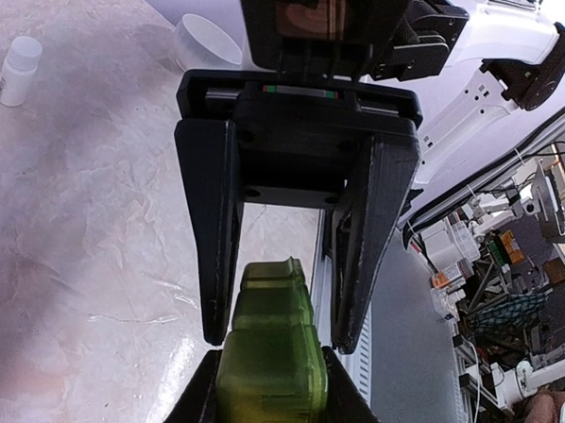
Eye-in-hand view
What's the left-right and up-down distance between where the gripper is pointing and the tiny white bottle near (x=20, y=66)?
Jog 19.8cm left and 9.2cm up.
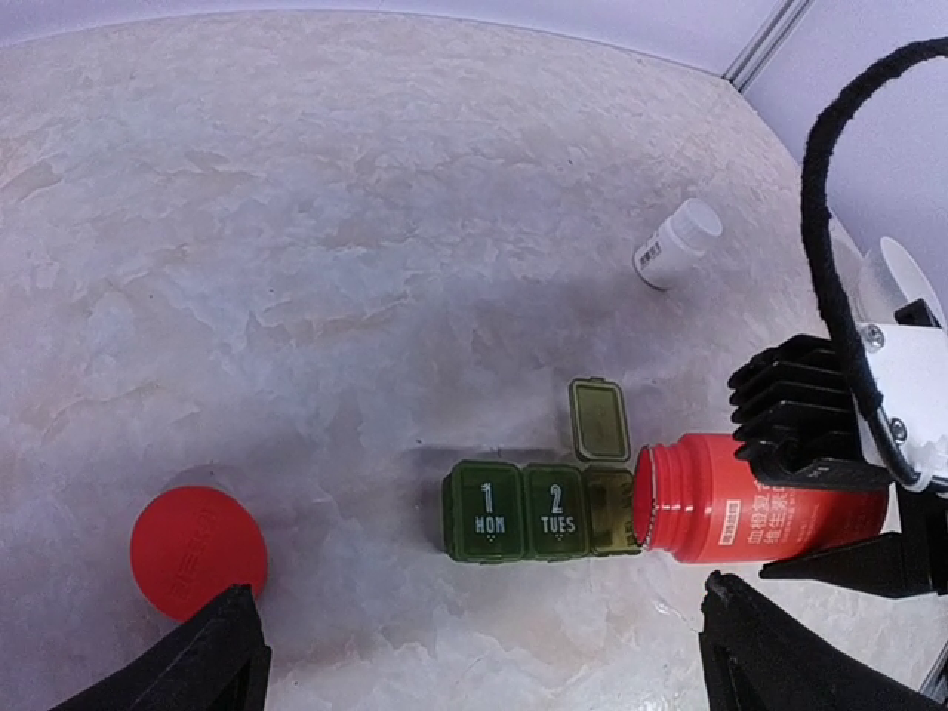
What's the left-right and up-down distance between where the gripper is pointing and the white bottle near (x=686, y=236)?
Jog 12.6cm right and 2.4cm up.
